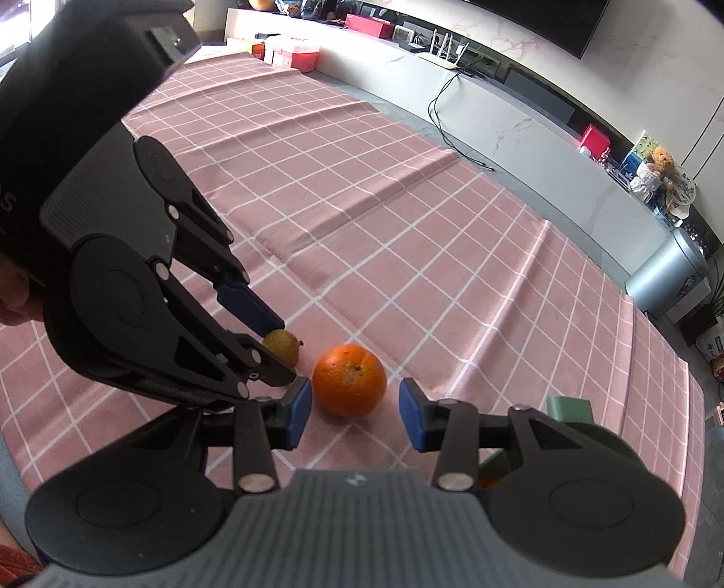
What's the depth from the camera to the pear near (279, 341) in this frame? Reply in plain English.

Relative to the camera, the pear near (279, 341) sits at a depth of 0.198 meters.

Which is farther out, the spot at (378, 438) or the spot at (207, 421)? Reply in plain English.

Of the spot at (378, 438) and the spot at (207, 421), the more remote from the camera is the spot at (378, 438).

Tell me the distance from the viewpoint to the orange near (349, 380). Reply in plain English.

The orange near (349, 380) is at a depth of 0.182 meters.

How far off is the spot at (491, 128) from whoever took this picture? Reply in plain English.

The range from the camera to the spot at (491, 128) is 1.348 meters.

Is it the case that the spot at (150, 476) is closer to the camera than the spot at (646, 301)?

yes

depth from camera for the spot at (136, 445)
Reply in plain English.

Looking through the camera, the spot at (136, 445) is about 0.063 meters away.

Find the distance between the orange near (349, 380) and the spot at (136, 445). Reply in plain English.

Going straight from the orange near (349, 380) to the spot at (136, 445) covers 0.129 meters.

